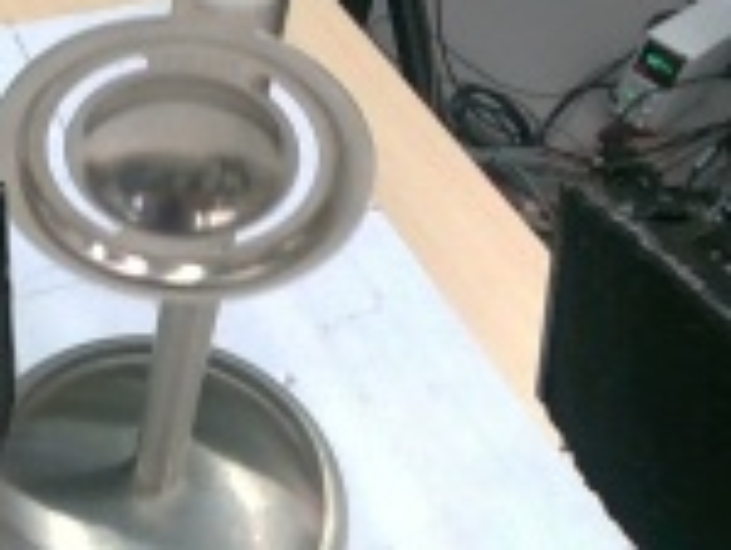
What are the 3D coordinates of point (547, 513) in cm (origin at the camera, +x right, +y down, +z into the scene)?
(6.8, 9.3, 44.1)

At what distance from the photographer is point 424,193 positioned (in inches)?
22.80

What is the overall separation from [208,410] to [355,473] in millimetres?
63

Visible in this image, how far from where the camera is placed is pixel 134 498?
15.40 inches

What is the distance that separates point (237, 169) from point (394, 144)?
14.61 inches

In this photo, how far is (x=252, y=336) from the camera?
46.8cm

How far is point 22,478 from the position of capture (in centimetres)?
38.7

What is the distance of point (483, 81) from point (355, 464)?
4.549 feet

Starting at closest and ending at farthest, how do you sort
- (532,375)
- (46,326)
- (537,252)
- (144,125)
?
(144,125), (46,326), (532,375), (537,252)

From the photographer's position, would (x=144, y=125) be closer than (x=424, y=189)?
Yes

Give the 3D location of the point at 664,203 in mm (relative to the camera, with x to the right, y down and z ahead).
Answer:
(404, -101, 1574)

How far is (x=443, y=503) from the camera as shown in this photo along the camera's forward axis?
1.419 ft

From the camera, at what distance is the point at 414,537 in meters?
0.419

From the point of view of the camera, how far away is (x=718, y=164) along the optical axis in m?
1.670

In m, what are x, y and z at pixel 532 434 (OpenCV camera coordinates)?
(0.066, 0.066, 0.466)

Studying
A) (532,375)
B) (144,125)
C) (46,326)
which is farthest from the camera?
(532,375)

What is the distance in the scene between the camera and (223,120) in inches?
9.41

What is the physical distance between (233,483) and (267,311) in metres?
0.096

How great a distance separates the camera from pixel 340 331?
1.577 feet

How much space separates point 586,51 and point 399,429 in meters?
1.522

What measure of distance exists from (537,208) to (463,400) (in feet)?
3.586

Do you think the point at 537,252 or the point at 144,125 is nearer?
the point at 144,125
